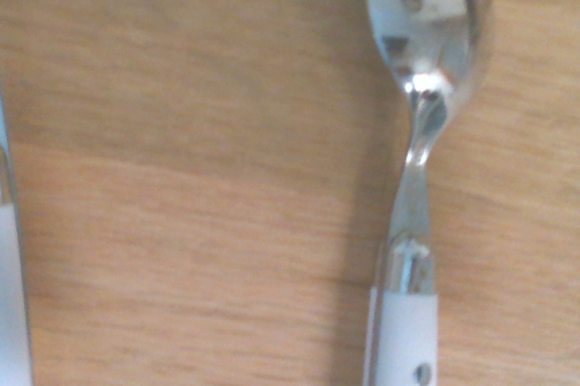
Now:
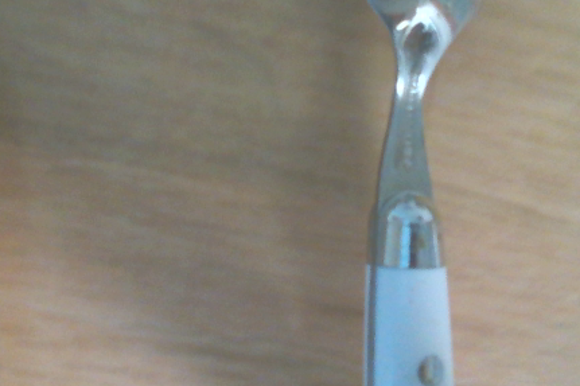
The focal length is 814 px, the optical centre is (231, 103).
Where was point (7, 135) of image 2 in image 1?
[33, 142]
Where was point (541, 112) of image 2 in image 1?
[493, 120]
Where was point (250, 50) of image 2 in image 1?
[243, 68]
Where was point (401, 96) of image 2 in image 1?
moved
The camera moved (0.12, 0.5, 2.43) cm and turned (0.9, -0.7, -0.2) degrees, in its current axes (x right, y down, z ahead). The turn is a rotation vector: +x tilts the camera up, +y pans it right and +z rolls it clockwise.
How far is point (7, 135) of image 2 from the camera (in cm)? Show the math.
Match in image 1: (33, 142)
Lens distortion: small
Corrected for the turn = (33, 142) rotated by (-0.9, 0.7, 0.2) degrees = (43, 154)
Parallax in x = 43 − 7 = 36 px
Pixels from centre = 43 − 231 = -188 px
Depth = (focal length × move right − pixels from centre × move ahead) / parallax = (814 × 0.12 − (-188) × 2.43) / 36 = (97.68 − (-456.84)) / 36 = 554.52 / 36 = 15.4 cm
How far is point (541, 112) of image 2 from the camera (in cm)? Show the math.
Match in image 1: (493, 120)
Lens distortion: small
Corrected for the turn = (493, 120) rotated by (-0.9, 0.7, 0.2) degrees = (504, 134)
Parallax in x = 504 − 541 = -37 px
Pixels from centre = 504 − 231 = 273 px
Depth = (focal length × move right − pixels from centre × move ahead) / parallax = (814 × 0.12 − 273 × 2.43) / (-37) = (97.68 − 663.39) / (-37) = -565.71 / (-37) = 15.3 cm
